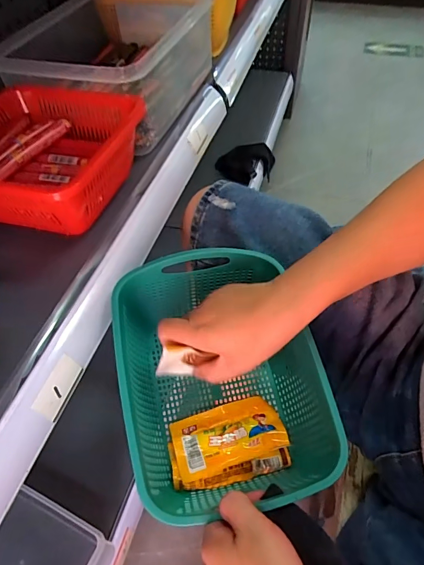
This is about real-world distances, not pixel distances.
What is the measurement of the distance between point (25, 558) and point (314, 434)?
1.418 ft

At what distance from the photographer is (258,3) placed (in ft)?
3.17

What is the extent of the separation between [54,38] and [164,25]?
0.581ft

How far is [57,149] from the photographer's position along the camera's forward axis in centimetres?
46.8

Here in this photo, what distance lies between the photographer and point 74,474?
20.54 inches

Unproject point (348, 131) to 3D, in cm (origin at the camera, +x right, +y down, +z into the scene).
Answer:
(55.3, -58.8, 159.9)

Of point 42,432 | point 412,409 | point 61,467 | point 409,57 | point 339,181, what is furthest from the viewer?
point 409,57

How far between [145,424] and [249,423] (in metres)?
0.11

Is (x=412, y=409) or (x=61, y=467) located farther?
(x=61, y=467)

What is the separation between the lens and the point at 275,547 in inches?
8.51

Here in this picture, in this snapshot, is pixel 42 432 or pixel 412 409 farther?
pixel 412 409

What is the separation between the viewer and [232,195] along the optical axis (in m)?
0.48

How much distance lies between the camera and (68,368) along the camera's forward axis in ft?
1.12

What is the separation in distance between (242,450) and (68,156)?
0.38 metres

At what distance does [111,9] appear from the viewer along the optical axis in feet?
2.27

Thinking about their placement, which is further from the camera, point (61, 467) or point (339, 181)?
point (339, 181)

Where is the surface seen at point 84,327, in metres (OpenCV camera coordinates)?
(-0.125, 0.047, 0.368)

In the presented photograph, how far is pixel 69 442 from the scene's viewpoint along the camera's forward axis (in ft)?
1.81

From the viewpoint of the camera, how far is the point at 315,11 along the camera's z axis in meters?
2.31

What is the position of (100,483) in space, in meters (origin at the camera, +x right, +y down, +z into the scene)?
(-0.167, 0.304, 0.523)

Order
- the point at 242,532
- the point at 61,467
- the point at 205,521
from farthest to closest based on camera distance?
the point at 61,467, the point at 205,521, the point at 242,532

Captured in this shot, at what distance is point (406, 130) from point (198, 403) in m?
1.65

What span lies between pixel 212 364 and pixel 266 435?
0.333 feet
